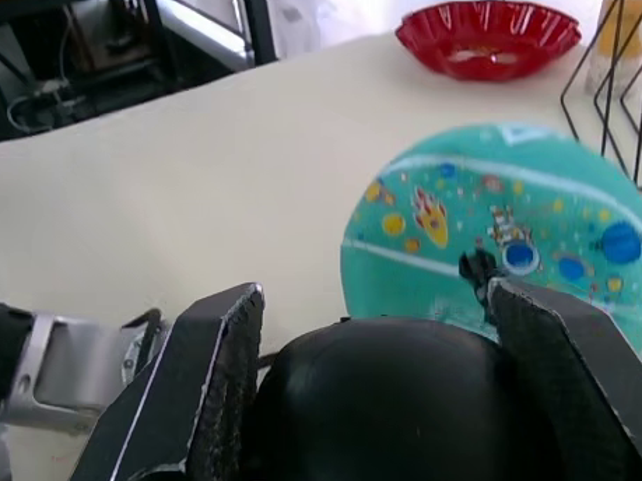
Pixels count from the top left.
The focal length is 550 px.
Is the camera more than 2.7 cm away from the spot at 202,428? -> yes
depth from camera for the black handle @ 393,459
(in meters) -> 0.066 m
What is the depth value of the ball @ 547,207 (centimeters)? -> 25.5 cm
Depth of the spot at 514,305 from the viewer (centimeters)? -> 8.6 cm
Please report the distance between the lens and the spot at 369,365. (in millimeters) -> 75 mm
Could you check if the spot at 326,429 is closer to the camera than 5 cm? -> no
